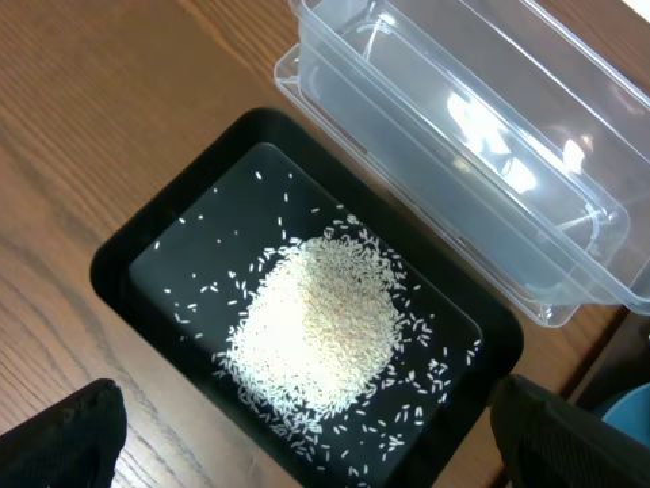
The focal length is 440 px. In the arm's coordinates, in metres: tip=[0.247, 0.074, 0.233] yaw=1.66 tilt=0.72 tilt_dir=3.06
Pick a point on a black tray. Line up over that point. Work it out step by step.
Black tray: at (210, 246)
Going straight down, the gripper lands at: (255, 369)
Gap right in the picture: about -0.038 m
Gap up in the picture: about 0.093 m
Picture right, in the arm's axes = (cos(yaw), sin(yaw)) = (cos(1.66), sin(1.66)) = (-0.089, 0.996)
Picture up, in the arm's axes = (-sin(yaw), cos(yaw)) = (-0.996, -0.089)
Move = gap right * picture right + gap up * picture up = -0.038 * (-0.089, 0.996) + 0.093 * (-0.996, -0.089) = (-0.089, -0.046) m
New position = tip + move = (0.247, 0.074) + (-0.089, -0.046) = (0.158, 0.028) m
Length of the move = sqrt((-0.089)^2 + (-0.046)^2) = 0.100 m
Already lined up (within 0.02 m)? 0.100 >= 0.02, so no
